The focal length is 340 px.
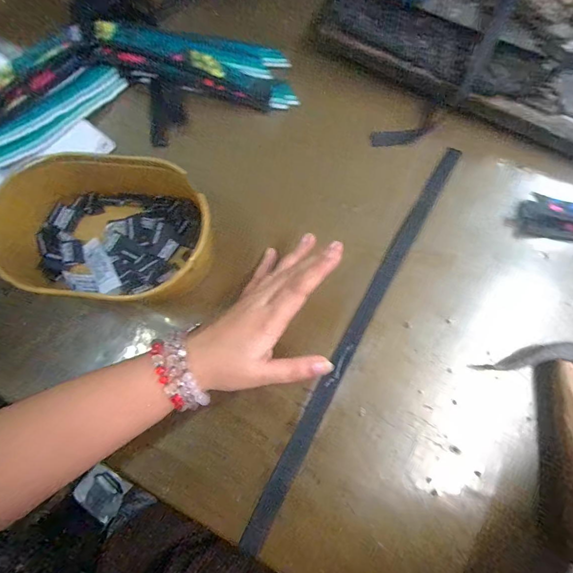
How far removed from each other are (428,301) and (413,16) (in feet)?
0.954

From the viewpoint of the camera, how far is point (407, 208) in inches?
13.90

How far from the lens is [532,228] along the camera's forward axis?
338 millimetres

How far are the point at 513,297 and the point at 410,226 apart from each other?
0.386 ft

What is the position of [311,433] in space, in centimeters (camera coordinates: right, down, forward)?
(2.2, 13.0, 29.8)

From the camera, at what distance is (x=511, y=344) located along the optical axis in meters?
0.306

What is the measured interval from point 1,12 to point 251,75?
259 millimetres

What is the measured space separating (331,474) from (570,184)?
37.5 cm

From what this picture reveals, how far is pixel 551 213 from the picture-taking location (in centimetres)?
33.0

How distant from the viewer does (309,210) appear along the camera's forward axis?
1.275ft

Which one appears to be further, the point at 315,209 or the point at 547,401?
the point at 315,209

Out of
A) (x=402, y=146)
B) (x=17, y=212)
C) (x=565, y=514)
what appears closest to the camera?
(x=565, y=514)

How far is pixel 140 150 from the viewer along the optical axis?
0.419m

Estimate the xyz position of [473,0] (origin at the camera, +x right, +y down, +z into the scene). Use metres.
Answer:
(0.178, -0.272, 0.323)

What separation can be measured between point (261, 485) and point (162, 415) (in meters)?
0.105

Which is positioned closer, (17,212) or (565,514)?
(565,514)

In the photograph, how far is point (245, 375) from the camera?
0.267 meters

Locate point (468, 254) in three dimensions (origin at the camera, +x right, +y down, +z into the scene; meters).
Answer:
(0.184, -0.032, 0.340)

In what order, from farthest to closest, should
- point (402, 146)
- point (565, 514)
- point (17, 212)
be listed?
point (402, 146) → point (17, 212) → point (565, 514)

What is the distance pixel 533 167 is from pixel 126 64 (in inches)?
17.99

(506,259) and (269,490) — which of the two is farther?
(506,259)

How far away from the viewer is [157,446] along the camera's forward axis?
0.959 feet

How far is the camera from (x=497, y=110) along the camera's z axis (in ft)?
1.128
